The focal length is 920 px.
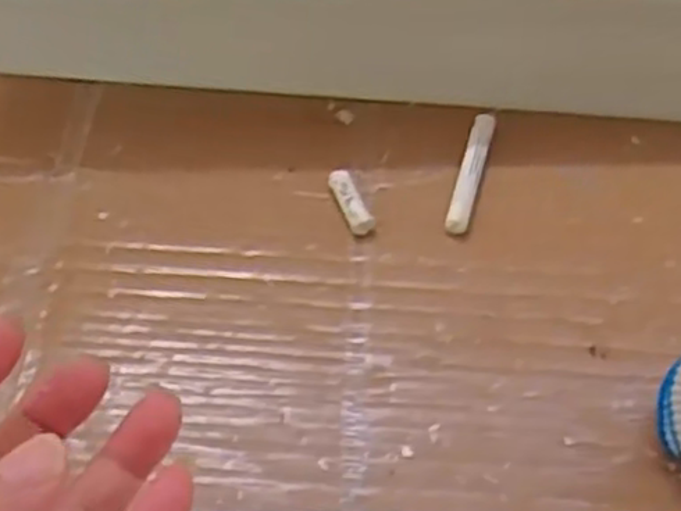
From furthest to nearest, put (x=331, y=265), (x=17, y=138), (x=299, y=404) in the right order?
(x=17, y=138) > (x=331, y=265) > (x=299, y=404)

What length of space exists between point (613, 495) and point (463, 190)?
0.191 m

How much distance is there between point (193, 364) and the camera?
475 mm

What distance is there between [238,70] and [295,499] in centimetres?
28.7

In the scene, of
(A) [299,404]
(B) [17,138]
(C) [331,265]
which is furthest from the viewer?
(B) [17,138]

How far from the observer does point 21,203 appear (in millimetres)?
542

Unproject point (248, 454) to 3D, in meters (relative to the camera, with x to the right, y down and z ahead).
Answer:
(-0.045, 0.097, 0.446)

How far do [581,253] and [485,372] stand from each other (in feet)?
0.322

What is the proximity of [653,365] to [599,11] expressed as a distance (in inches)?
9.01

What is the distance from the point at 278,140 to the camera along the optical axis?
576mm

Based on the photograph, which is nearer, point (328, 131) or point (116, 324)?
point (116, 324)

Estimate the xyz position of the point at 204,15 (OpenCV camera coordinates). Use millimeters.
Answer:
(-83, -147, 570)

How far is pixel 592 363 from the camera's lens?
48.4 centimetres

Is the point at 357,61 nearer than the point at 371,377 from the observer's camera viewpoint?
No

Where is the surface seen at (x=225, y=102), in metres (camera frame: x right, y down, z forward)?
(-0.074, -0.099, 0.598)

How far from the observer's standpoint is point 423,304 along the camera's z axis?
1.646ft

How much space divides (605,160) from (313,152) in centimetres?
17.9

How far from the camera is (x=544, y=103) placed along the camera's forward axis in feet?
1.967

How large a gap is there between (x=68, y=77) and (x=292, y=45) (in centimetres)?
14.8

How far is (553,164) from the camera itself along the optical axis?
22.06 inches

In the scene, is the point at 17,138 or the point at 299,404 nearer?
the point at 299,404

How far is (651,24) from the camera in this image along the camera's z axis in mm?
573

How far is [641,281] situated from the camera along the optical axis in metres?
0.513
